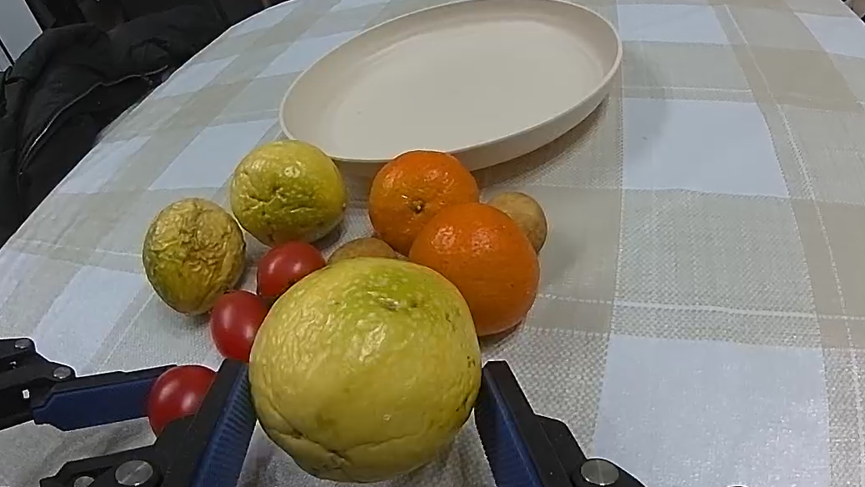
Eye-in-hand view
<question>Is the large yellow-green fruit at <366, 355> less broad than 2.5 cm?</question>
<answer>no</answer>
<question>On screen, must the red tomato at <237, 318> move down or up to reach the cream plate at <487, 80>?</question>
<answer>up</answer>
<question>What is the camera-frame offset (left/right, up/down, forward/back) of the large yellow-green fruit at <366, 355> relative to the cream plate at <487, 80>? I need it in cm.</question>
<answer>left 7.6, down 12.7 and back 19.7</answer>
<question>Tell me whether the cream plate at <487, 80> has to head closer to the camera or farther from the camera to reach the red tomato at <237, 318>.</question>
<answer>closer</answer>
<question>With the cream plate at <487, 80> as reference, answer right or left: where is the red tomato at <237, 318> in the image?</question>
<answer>left</answer>
